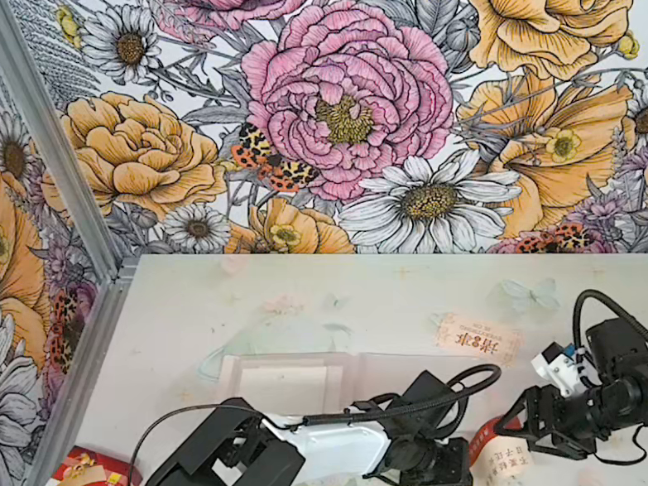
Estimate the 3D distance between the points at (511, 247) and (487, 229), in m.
0.076
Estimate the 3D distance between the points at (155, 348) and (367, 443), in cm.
58.3
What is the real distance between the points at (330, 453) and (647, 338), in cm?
35.4
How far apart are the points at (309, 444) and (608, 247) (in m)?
0.907
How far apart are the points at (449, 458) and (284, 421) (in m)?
0.337
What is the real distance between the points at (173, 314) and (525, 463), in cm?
68.7
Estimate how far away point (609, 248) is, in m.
1.277
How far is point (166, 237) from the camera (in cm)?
124.3
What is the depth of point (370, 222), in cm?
121.2
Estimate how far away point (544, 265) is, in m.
1.267
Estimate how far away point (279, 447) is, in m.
0.552
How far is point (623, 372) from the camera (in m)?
0.704
